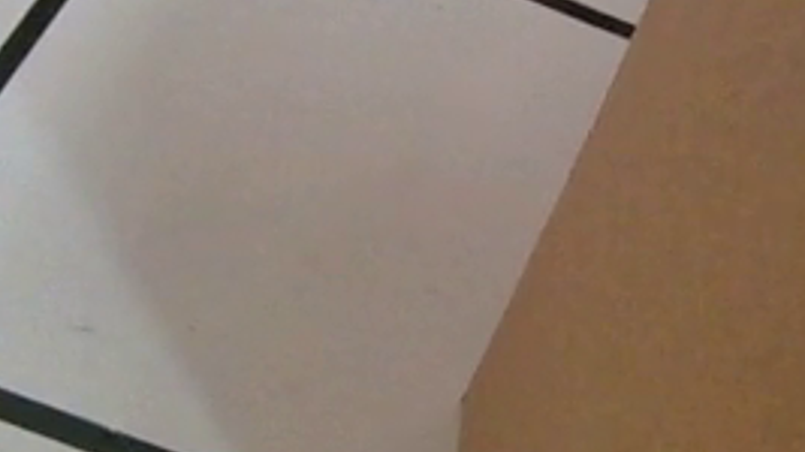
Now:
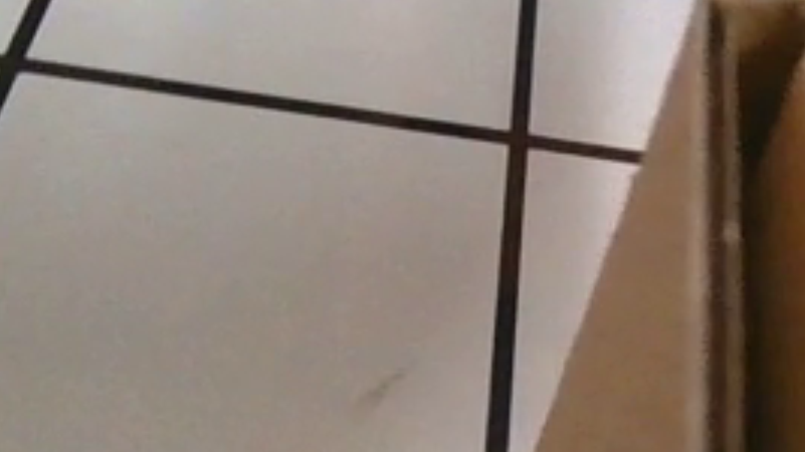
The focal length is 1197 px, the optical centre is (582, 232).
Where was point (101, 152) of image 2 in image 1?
out of view
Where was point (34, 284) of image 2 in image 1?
out of view
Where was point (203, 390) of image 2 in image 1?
out of view
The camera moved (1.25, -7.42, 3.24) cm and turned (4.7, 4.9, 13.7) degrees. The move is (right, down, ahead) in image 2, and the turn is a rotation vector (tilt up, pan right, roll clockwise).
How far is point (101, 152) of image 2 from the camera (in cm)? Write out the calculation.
Match in image 1: out of view, so can't triangulate
Estimated depth ≈ 22.2 cm
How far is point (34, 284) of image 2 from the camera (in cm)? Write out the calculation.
Match in image 1: out of view, so can't triangulate
Estimated depth ≈ 20.2 cm
